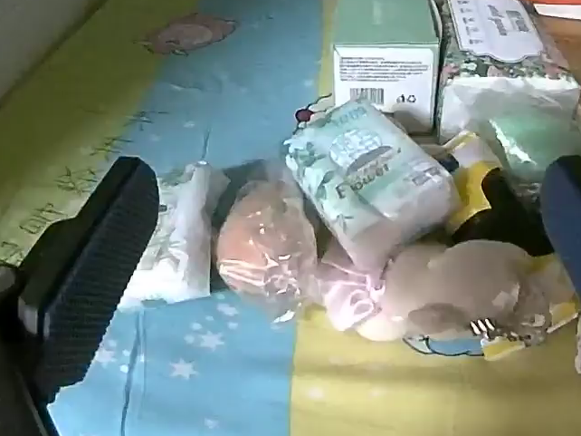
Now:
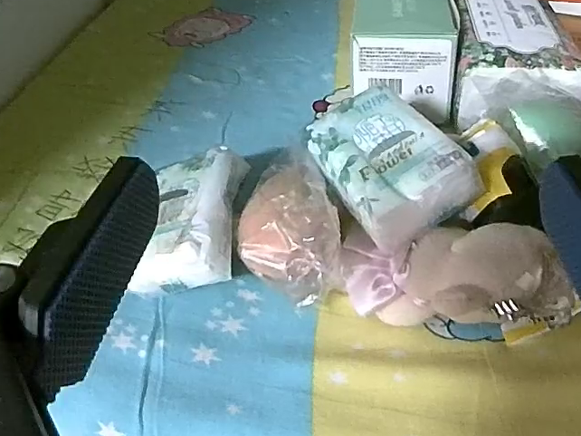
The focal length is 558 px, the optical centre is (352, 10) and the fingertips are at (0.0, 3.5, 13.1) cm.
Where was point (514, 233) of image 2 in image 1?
[491, 250]
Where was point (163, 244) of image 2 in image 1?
[146, 258]
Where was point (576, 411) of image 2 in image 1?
[553, 425]
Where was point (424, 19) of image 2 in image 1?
[406, 27]
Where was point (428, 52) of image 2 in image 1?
[409, 61]
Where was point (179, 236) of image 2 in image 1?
[159, 252]
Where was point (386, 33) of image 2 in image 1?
[367, 43]
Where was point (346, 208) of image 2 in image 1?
[323, 225]
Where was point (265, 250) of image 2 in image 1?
[243, 266]
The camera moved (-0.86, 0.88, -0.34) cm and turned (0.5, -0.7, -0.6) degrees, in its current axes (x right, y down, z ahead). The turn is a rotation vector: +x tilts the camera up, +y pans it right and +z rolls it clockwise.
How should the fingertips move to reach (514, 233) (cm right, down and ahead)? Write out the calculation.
In image 1: (491, 250)
Lens distortion: too large to triangulate
Depth: about 21.0 cm
Right of the camera: about 6.7 cm
Down from the camera: about 9.2 cm
Offset = (right, down, depth) - fingertips = (6.7, 9.2, 21.0) - (0.0, 3.5, 13.1) = (6.7, 5.7, 7.9) cm
Is that point where the fingertips would close? no
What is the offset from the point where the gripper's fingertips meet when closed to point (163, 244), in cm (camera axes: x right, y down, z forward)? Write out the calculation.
In image 1: (146, 258)
Lens distortion: too large to triangulate
Depth: about 22.1 cm
Right of the camera: about -8.4 cm
Down from the camera: about 10.3 cm
Offset = (right, down, depth) - fingertips = (-8.4, 10.3, 22.1) - (0.0, 3.5, 13.1) = (-8.4, 6.8, 9.0) cm
Is that point where the fingertips would close? no
